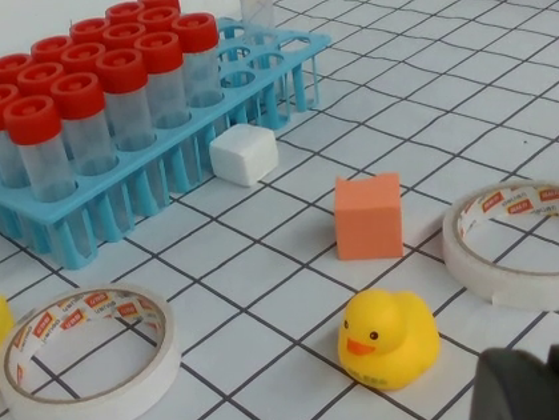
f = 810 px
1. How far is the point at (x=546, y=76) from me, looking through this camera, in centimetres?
66.6 cm
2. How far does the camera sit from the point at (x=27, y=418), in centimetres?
38.9 cm
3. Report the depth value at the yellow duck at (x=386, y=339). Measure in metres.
0.381 m
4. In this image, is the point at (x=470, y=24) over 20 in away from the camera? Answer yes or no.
Yes
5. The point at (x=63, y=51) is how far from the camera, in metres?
0.514 m
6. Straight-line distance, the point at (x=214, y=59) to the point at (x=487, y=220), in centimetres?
20.4 cm
